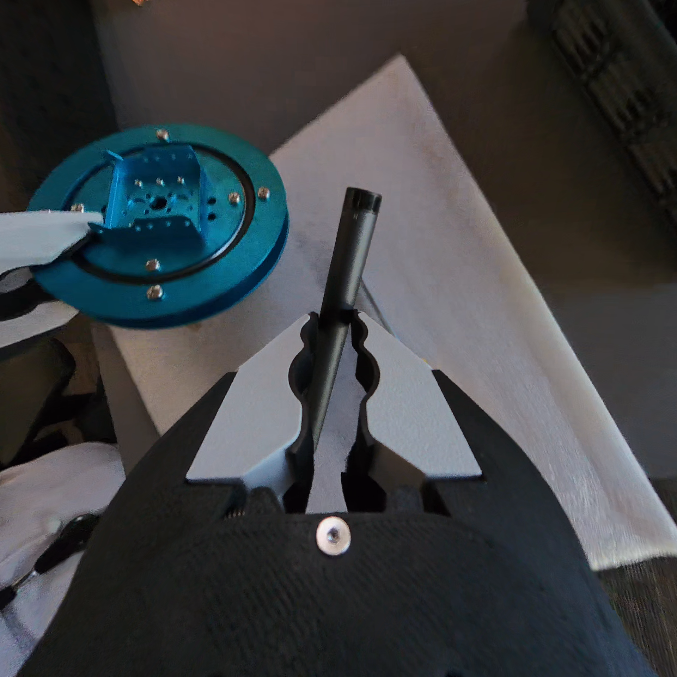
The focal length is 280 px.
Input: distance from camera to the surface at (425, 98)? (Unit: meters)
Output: 0.166 m.
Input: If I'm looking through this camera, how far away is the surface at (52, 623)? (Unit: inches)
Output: 1.7 in.
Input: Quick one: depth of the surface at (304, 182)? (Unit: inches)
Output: 7.3 in.
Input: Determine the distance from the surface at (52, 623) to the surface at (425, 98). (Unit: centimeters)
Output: 24.0 cm.
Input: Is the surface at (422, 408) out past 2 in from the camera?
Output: Yes.
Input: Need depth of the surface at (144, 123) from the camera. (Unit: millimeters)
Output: 215 mm.
